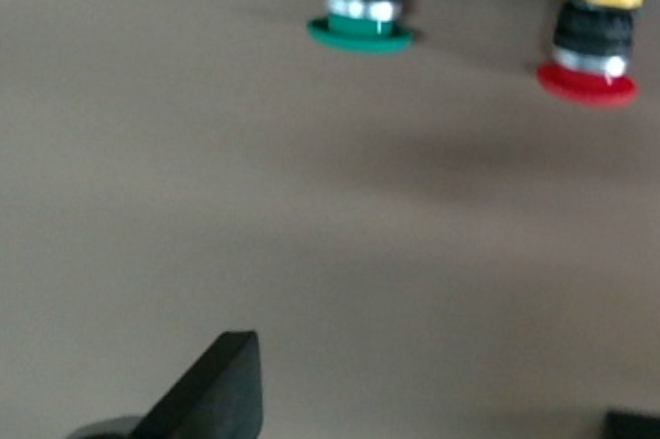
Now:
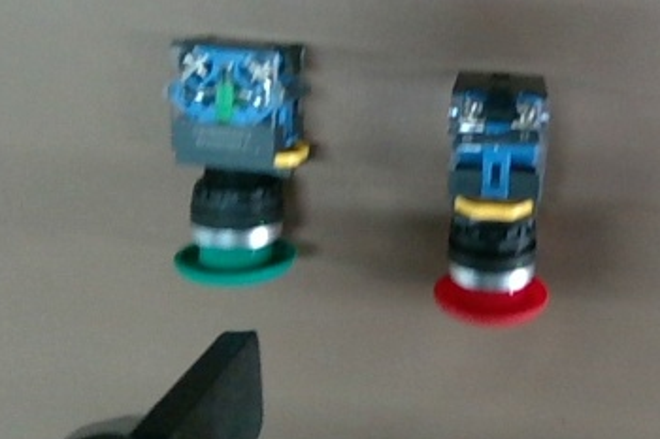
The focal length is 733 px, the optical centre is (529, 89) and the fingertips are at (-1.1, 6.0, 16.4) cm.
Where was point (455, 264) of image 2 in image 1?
[559, 48]
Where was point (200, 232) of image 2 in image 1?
[332, 0]
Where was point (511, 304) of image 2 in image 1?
[606, 87]
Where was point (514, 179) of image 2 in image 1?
out of view
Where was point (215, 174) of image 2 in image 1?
out of view
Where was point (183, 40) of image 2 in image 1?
out of view
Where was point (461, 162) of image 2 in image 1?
out of view
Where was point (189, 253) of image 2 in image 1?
[320, 22]
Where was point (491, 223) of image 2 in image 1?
[606, 8]
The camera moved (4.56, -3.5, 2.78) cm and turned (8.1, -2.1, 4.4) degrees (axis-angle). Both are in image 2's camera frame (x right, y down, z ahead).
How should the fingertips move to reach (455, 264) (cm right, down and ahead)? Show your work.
Same point in image 1: (559, 48)
Lens distortion: small
Without the rotation = (559, 48) rotated by (-8.1, 2.1, -4.4) degrees = (587, 149)
Shift in x = 587 - 455 = 132 px
Pixels from centre = 587 - 529 = 58 px
Depth = (focal length * move right - pixels from centre * move ahead) / shift = (733 * 4.56 - 58 * 2.78) / 132 = (3342.48 - 161.24) / 132 = 3181.24 / 132 = 24.1 cm
Right of the camera = (x - centre x) * depth / focal length = (455 - 529) * 24.1 / 733 = -2.4 cm
Down from the camera = (y - centre y) * depth / focal length = (264 - 89) * 24.1 / 733 = 5.8 cm
Offset = (right, down, depth) - fingertips = (-2.4, 5.8, 24.1) - (-1.1, 6.0, 16.4) = (-1.3, -0.2, 7.7) cm
Between the fingers? no
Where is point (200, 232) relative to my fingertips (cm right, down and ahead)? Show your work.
Same point in image 1: (332, 0)
Lens distortion: small
Without the rotation = (332, 0) rotated by (-8.1, 2.1, -4.4) degrees = (359, 118)
Shift in x = 359 - 200 = 159 px
Pixels from centre = 359 - 529 = -170 px
Depth = (focal length * move right - pixels from centre * move ahead) / shift = (733 * 4.56 - (-170) * 2.78) / 159 = (3342.48 - (-472.6)) / 159 = 3815.08 / 159 = 24.0 cm
Right of the camera = (x - centre x) * depth / focal length = (200 - 529) * 24.0 / 733 = -10.8 cm
Down from the camera = (y - centre y) * depth / focal length = (232 - 89) * 24.0 / 733 = 4.7 cm
Offset = (right, down, depth) - fingertips = (-10.8, 4.7, 24.0) - (-1.1, 6.0, 16.4) = (-9.7, -1.3, 7.6) cm
Between the fingers? no
